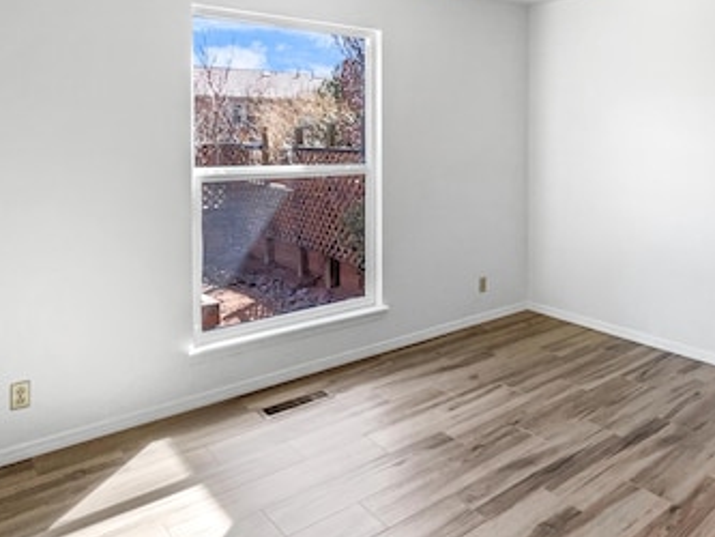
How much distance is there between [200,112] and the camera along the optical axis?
3374mm

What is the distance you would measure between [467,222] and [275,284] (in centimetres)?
148

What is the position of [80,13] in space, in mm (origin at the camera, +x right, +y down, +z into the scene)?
(-1160, -1090, 2939)

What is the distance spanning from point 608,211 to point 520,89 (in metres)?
1.17

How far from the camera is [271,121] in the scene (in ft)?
11.8

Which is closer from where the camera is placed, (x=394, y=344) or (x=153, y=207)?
(x=153, y=207)

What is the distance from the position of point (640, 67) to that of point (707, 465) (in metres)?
2.58

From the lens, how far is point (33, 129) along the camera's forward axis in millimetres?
2888

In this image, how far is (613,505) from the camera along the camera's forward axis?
7.49 feet

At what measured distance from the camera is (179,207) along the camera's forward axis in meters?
3.28

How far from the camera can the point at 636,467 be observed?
2.54 metres

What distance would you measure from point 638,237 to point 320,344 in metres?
2.22

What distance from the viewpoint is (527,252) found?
16.0 ft

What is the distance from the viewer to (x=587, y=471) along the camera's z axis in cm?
254

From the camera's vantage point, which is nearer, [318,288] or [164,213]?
[164,213]

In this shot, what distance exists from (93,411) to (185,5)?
1.98 m

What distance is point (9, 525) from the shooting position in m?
2.50

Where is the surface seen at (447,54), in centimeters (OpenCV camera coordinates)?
(63, -142, 418)

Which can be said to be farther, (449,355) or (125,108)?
(449,355)

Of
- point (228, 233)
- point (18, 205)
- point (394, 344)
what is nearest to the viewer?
point (18, 205)

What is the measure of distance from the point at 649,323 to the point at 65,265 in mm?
3429

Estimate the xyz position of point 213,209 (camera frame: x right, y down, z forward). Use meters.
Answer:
(-0.73, -0.31, 3.46)

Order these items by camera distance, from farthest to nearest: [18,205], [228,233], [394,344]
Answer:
[394,344], [228,233], [18,205]
